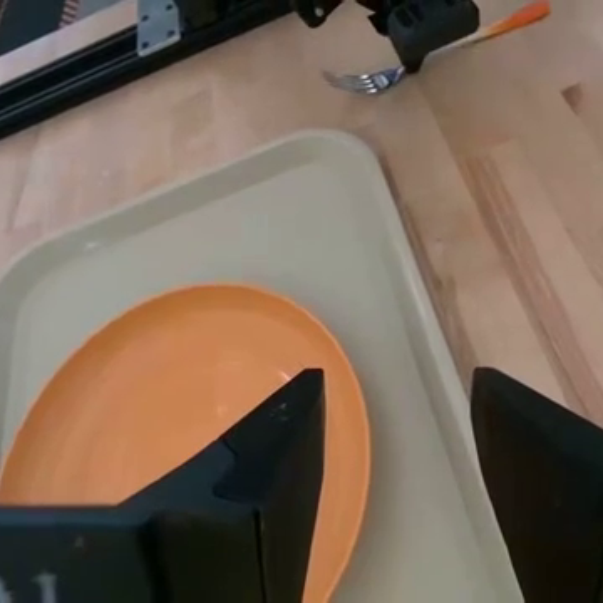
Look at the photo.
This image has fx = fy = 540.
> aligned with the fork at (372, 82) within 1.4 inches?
No
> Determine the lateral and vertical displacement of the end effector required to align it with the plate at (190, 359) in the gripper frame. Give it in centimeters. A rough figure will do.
Left by 13 centimeters, then down by 11 centimeters
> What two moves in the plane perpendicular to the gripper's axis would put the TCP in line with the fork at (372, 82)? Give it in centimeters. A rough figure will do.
Right by 1 centimeter, then up by 8 centimeters
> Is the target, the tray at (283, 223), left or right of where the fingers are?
Left
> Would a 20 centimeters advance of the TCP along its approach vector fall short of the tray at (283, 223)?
Yes
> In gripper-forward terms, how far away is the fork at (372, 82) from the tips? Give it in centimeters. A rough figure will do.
43 centimeters
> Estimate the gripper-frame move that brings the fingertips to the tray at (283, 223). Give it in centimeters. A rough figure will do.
Left by 7 centimeters, then down by 3 centimeters, then forward by 34 centimeters
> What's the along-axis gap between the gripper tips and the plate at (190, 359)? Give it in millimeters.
254 millimeters
